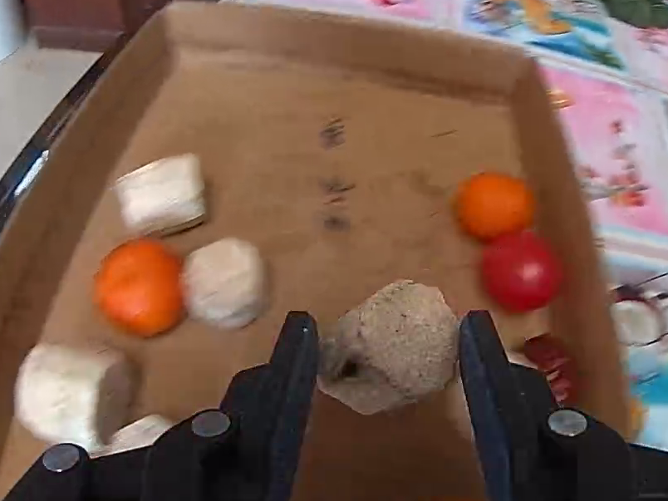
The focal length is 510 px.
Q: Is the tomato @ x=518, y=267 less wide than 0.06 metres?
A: Yes
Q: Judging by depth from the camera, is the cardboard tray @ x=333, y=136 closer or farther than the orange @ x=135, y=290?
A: farther
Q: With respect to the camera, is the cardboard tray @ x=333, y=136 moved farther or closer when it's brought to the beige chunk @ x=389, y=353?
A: closer
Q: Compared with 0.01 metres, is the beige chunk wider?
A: Yes
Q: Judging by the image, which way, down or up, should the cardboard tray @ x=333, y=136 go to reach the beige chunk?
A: down
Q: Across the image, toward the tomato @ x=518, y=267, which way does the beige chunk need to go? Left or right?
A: right
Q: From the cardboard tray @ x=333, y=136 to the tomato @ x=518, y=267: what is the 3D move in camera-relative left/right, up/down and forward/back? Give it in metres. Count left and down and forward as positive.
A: (-0.073, +0.054, -0.063)
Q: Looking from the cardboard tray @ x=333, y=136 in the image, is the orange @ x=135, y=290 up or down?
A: down
